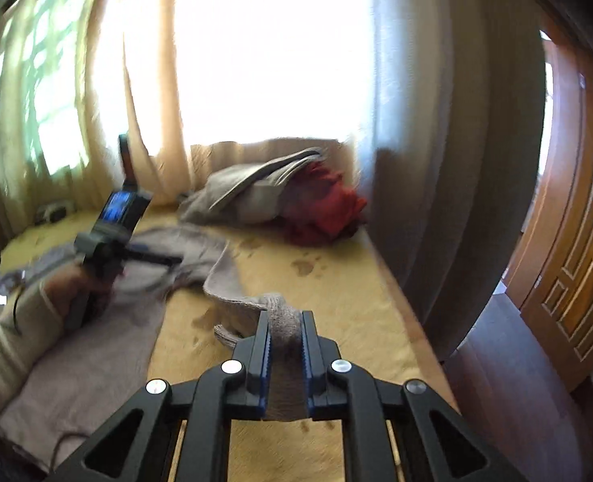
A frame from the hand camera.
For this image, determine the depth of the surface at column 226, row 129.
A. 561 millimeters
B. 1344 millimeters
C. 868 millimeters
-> A
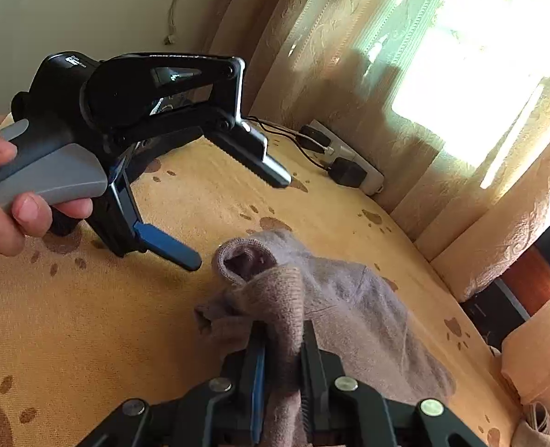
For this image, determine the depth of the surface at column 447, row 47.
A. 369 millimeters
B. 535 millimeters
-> A
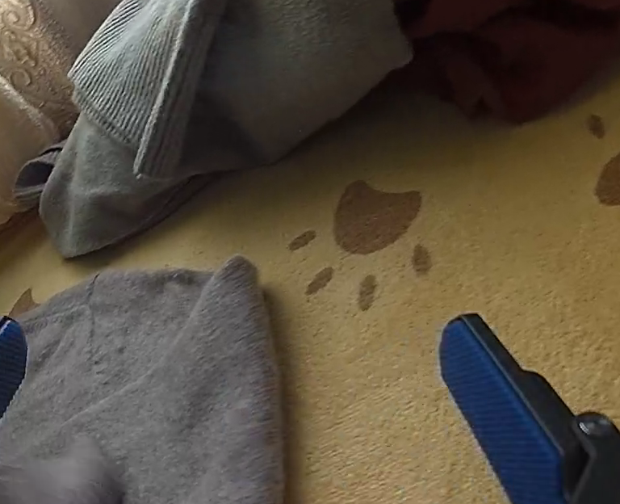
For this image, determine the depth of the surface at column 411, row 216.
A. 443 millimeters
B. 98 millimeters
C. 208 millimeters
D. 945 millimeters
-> C
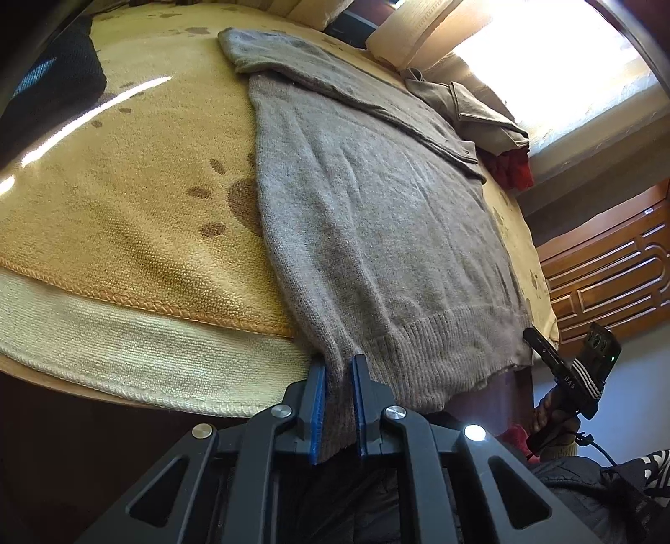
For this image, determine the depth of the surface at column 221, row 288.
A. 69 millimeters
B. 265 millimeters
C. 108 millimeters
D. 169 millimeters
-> C
